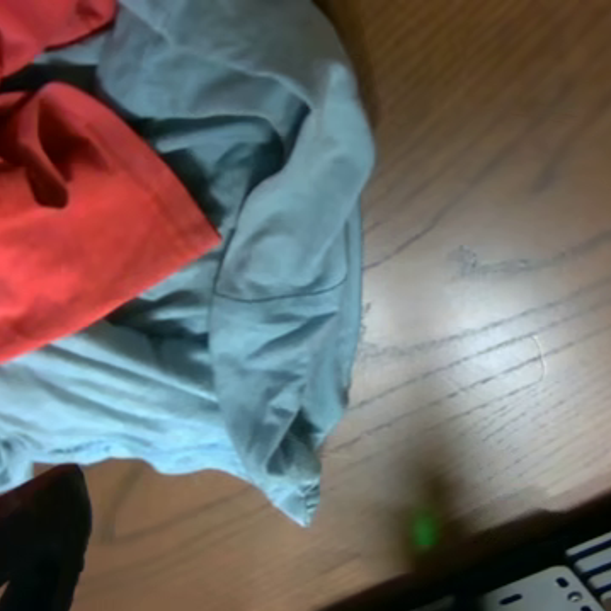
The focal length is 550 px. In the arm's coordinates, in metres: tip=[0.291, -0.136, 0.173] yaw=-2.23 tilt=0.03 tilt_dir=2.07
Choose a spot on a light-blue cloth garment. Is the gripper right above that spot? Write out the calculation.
Light-blue cloth garment: pixel (196, 385)
Going straight down, the gripper lands at: (363, 205)
Error right in the picture ≈ -0.086 m
Error up in the picture ≈ -0.090 m
Picture right, in the arm's axes = (cos(yaw), sin(yaw)) = (cos(-2.23), sin(-2.23)) = (-0.612, -0.790)
Picture up, in the arm's axes = (-sin(yaw), cos(yaw)) = (0.790, -0.612)
Move = error right * picture right + error up * picture up = -0.086 * (-0.612, -0.790) + (-0.090) * (0.790, -0.612) = (-0.018, 0.123) m
Target = tip + move = (0.291, -0.136) + (-0.018, 0.123) = (0.273, -0.013) m
Length of the move = sqrt((-0.018)^2 + 0.123^2) = 0.124 m
Lined up (within 0.02 m)? 0.124 >= 0.02, so no
